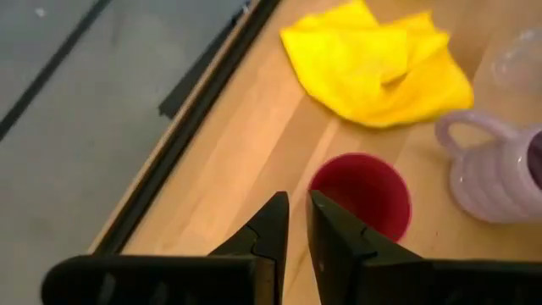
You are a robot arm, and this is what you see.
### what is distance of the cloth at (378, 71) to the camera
316 mm

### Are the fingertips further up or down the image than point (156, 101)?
down

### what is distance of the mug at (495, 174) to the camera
252 mm

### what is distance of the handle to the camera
258 mm

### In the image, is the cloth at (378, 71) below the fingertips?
no

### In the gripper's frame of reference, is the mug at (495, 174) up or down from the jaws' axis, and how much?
down by 47 mm

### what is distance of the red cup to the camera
239 mm

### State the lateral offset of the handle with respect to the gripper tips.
right by 174 mm

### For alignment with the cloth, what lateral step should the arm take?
right by 111 mm

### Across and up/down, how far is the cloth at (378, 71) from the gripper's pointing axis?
right by 111 mm, up by 38 mm

